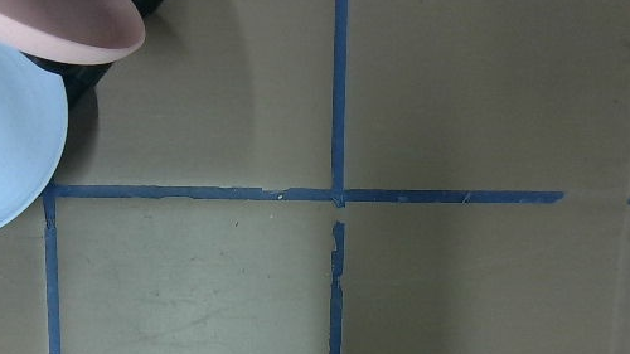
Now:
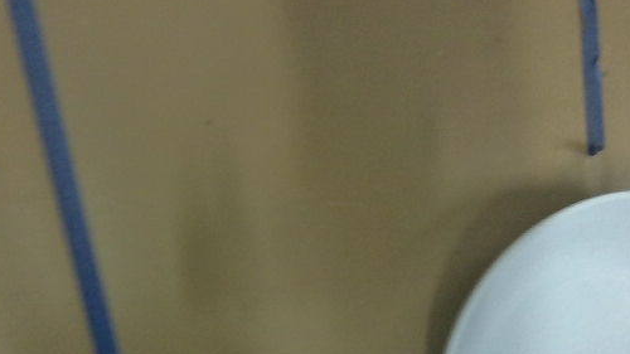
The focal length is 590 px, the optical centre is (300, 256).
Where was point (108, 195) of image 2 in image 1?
[368, 3]
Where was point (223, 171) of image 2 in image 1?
[432, 0]
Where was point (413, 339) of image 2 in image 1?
[523, 127]
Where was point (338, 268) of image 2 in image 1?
[485, 71]
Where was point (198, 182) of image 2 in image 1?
[417, 3]
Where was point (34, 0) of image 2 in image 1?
out of view
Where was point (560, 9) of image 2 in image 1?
out of view
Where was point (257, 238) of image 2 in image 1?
[442, 43]
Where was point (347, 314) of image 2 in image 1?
[485, 101]
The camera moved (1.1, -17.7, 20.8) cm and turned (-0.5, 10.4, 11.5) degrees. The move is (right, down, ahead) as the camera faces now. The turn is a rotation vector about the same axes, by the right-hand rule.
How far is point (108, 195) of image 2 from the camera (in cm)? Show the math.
Match in image 1: (368, 3)
Lens distortion: small
With the camera's turn undone = (368, 3) rotated by (0.5, -10.4, -11.5) degrees = (209, -2)
Disparity in y = -2 - 195 = -197 px
Pixels from centre = -2 - 256 = -258 px
Depth = (focal length * move down - pixels from centre * move ahead) / disparity = (590 * (-17.7) - (-258) * 20.8) / (-197) = (-10443 - (-5366.4)) / (-197) = -5076.6 / (-197) = 25.8 cm
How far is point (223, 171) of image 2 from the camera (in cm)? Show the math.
Match in image 1: (432, 0)
Lens distortion: small
With the camera's turn undone = (432, 0) rotated by (0.5, -10.4, -11.5) degrees = (271, -12)
Disparity in y = -12 - 171 = -183 px
Pixels from centre = -12 - 256 = -268 px
Depth = (focal length * move down - pixels from centre * move ahead) / disparity = (590 * (-17.7) - (-268) * 20.8) / (-183) = (-10443 - (-5574.4)) / (-183) = -4868.6 / (-183) = 26.6 cm
